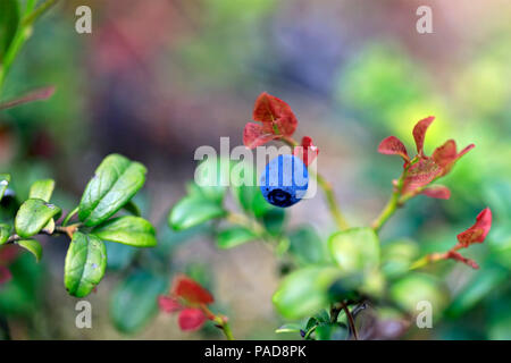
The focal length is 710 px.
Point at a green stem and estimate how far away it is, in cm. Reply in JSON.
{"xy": [326, 191], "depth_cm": 13.7}
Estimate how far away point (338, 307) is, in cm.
12.2
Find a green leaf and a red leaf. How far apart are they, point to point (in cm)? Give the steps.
Green leaf: at (110, 188), depth ≈ 12.5 cm
Red leaf: at (274, 115), depth ≈ 12.0 cm
Difference in the image plane ≈ 3.1 cm
Depth difference = 12.5 − 12.0 = 0.5 cm
Total distance = √(difference in the image plane² + depth difference²) = √(3.1² + 0.5²) = 3.1 cm
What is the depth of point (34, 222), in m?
0.11
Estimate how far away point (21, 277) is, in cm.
16.8
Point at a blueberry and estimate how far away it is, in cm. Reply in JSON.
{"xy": [284, 180], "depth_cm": 12.2}
